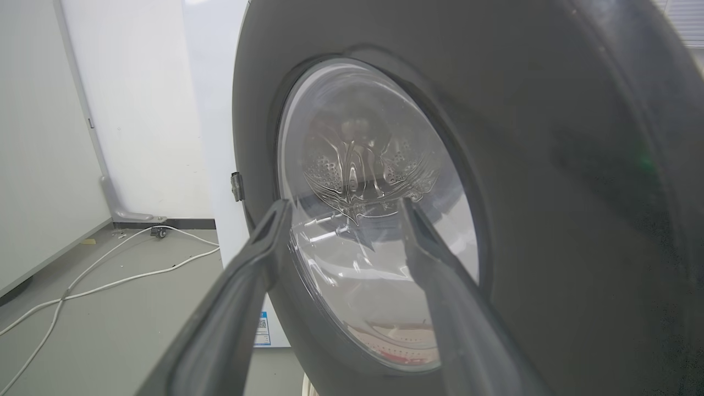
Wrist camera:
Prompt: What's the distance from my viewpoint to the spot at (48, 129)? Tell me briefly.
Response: Roughly 798 millimetres.

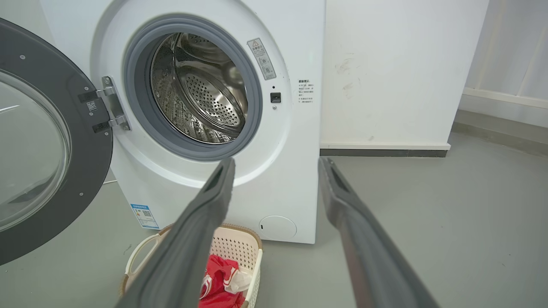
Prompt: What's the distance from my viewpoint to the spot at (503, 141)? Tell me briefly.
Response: Roughly 1131 millimetres.

